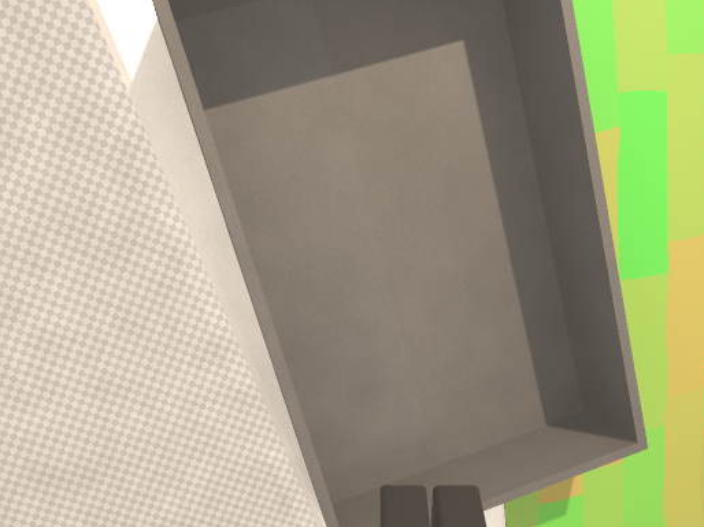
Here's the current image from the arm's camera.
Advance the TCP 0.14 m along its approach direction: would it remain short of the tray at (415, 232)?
no
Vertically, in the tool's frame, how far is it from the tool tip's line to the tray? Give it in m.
up by 0.019
